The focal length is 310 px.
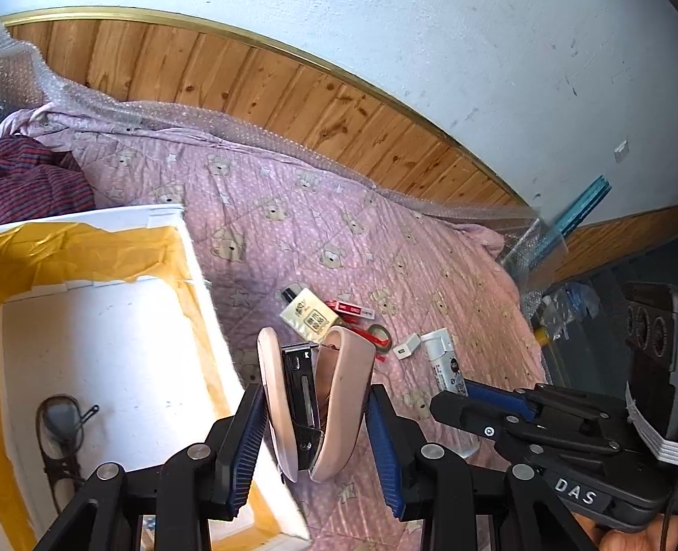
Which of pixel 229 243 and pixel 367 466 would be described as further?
pixel 229 243

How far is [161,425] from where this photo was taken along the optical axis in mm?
248

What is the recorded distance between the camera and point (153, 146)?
0.450 metres

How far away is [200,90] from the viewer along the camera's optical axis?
1.481ft

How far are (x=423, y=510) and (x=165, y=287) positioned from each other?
0.359m

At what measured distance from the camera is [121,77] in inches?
14.28

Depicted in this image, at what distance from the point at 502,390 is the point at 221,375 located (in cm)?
20.3

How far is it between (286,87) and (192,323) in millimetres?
460

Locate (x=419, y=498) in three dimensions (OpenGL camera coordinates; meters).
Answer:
(0.021, -0.055, -0.062)

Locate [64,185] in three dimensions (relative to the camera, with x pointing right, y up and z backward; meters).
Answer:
(-0.322, 0.122, -0.255)

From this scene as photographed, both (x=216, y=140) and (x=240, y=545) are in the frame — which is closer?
(x=240, y=545)

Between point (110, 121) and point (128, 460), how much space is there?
0.528m

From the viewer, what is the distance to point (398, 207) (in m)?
0.809

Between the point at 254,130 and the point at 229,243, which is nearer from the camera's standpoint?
the point at 229,243

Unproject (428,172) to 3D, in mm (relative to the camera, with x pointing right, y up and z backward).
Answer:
(236, 273, -771)

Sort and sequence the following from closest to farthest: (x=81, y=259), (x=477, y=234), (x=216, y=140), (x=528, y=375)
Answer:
(x=81, y=259), (x=216, y=140), (x=528, y=375), (x=477, y=234)

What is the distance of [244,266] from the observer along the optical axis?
16.51 inches

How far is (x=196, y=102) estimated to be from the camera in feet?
1.535

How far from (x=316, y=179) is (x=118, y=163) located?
15.57 inches

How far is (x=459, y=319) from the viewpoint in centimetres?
67.6

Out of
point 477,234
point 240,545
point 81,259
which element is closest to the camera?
point 240,545

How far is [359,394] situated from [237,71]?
55.9cm

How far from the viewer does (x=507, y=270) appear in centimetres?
112.3
